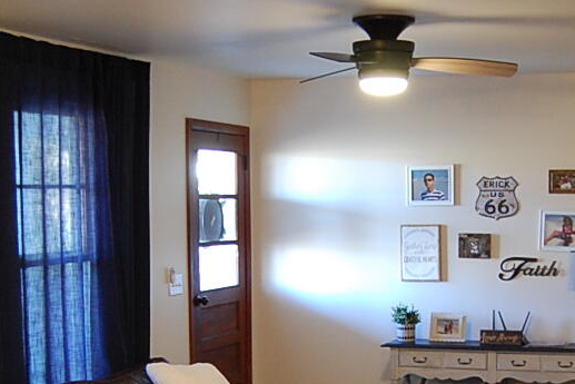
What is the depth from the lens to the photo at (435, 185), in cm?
817.0
